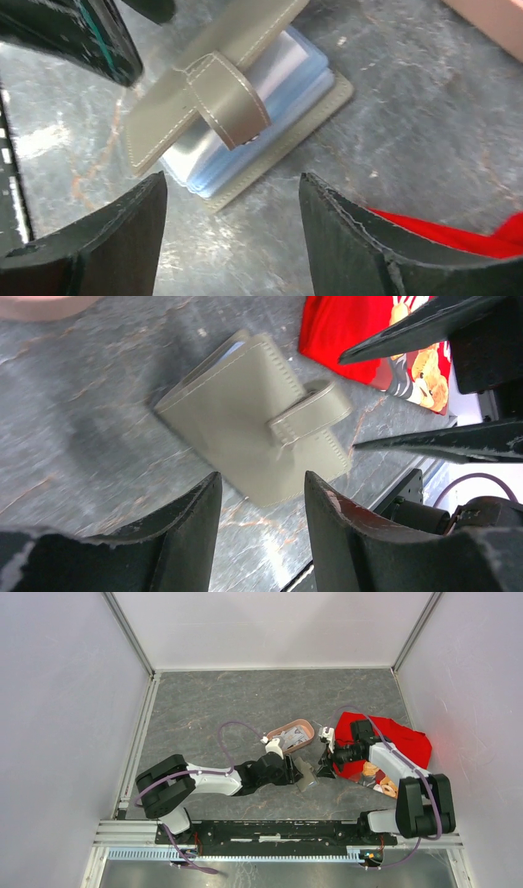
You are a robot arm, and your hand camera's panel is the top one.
What distance separates the little strap at (226,94) from the camera?

5 inches

Could you check which is nearer to the camera, the pink tray at (468,12) or pixel (215,199)?

the pink tray at (468,12)

nearer the camera? pixel (35,124) or pixel (500,229)

pixel (500,229)

